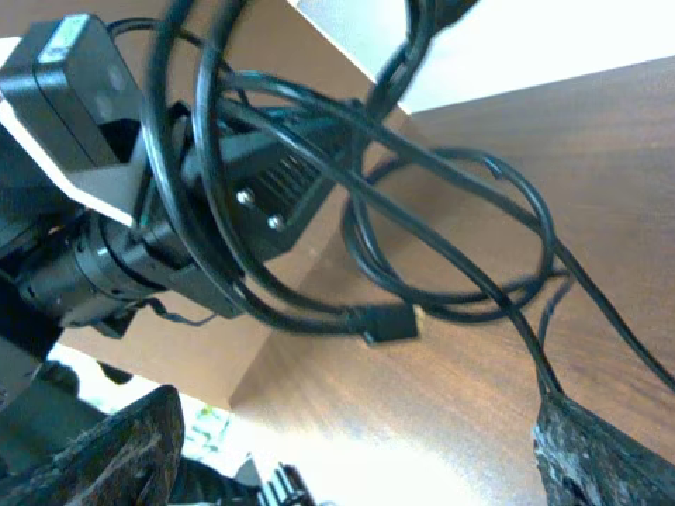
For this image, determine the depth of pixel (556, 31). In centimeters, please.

62.8 cm.

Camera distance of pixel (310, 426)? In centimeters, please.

Looks like 74.5 cm.

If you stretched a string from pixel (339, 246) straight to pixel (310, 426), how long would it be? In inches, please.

Close to 16.3 in.

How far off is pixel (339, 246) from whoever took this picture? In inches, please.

Maybe 40.5 in.

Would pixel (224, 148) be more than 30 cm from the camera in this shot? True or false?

False.

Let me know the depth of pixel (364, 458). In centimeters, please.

60.7 cm.

